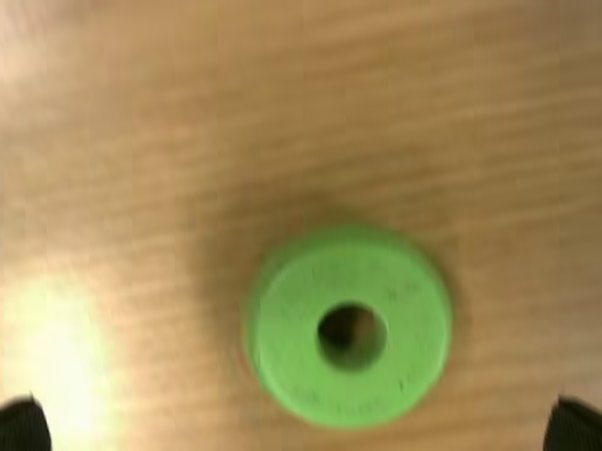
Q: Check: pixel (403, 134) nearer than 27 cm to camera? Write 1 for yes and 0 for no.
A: 1
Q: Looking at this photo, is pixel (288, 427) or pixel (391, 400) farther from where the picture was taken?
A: pixel (288, 427)
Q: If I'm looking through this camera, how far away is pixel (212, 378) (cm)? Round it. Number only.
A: 15
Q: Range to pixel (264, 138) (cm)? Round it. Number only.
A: 14
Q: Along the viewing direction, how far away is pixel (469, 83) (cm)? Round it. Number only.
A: 14
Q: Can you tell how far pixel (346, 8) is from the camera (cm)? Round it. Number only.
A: 14
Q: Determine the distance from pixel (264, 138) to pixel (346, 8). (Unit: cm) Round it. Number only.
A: 4
